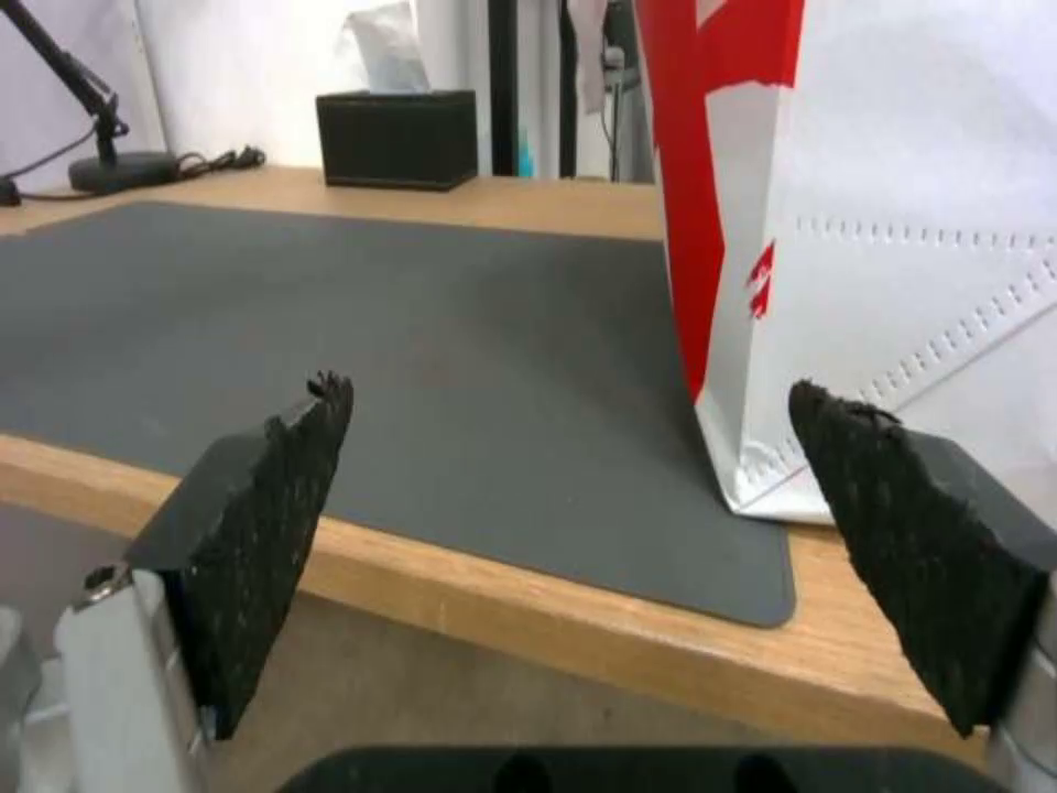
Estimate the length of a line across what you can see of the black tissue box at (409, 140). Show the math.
Actual size ≈ 22.9 cm
Opposite edges: (321, 141), (476, 140)
Apparent size = √((476 - 321)² + (141 - 140)²) = 155 px
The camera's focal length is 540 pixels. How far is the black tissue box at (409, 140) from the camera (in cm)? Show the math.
Depth = focal length × actual size / apparent size = 540 × 22.9 / 155 = 79.8 cm
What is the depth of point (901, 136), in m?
0.180
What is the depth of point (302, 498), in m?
0.105
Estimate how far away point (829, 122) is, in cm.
18.6
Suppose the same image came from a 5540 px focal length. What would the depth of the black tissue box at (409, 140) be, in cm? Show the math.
Depth = focal length × actual size / apparent size = 5540 × 22.9 / 155 = 818.5 cm
